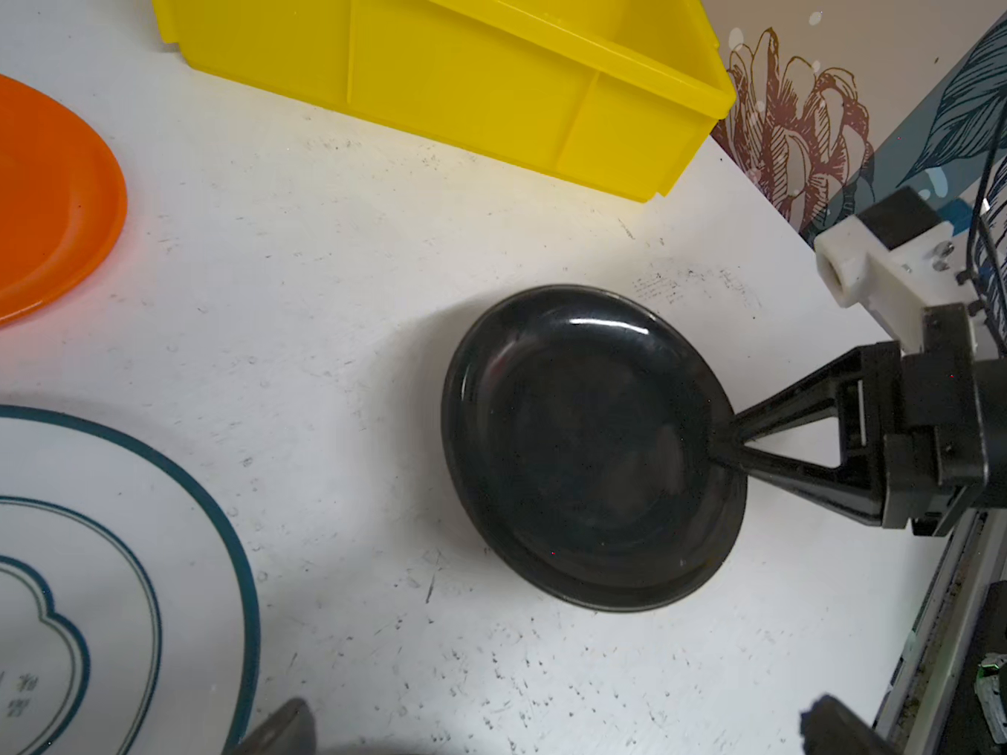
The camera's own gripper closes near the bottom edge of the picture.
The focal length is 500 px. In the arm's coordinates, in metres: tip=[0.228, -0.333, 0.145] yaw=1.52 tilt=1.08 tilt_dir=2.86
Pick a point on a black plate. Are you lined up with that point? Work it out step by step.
Black plate: pixel (582, 447)
Going straight down, the gripper lands at: (426, 747)
Gap right in the image ≈ 0.059 m
Gap up in the image ≈ 0.128 m
Image right, in the arm's axes = (cos(yaw), sin(yaw)) = (cos(1.52), sin(1.52)) = (0.051, 0.999)
Image up, in the arm's axes = (-sin(yaw), cos(yaw)) = (-0.999, 0.051)
Move = gap right × image right + gap up × image up = 0.059 × (0.051, 0.999) + 0.128 × (-0.999, 0.051) = (-0.125, 0.065) m
Target = tip + move = (0.228, -0.333) + (-0.125, 0.065) = (0.103, -0.268) m
Length of the move = √((-0.125)² + 0.065²) = 0.141 m
Lined up (within 0.02 m)? 0.141 ≥ 0.02, so no
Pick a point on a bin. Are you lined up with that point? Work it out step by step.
Bin: pixel (464, 86)
Going straight down, the gripper lands at: (426, 747)
Gap right in the image ≈ -0.034 m (measured in the arm's xy plane; from this camera angle, the point appears right of the landing spot)
Gap up in the image ≈ 0.346 m
Image right, in the arm's axes = (cos(yaw), sin(yaw)) = (cos(1.52), sin(1.52)) = (0.051, 0.999)
Image up, in the arm's axes = (-sin(yaw), cos(yaw)) = (-0.999, 0.051)
Move = gap right × image right + gap up × image up = -0.034 × (0.051, 0.999) + 0.346 × (-0.999, 0.051) = (-0.347, -0.016) m
Target = tip + move = (0.228, -0.333) + (-0.347, -0.016) = (-0.119, -0.349) m
Length of the move = √((-0.347)² + (-0.016)²) = 0.347 m
Lined up (within 0.02 m)? 0.347 ≥ 0.02, so no
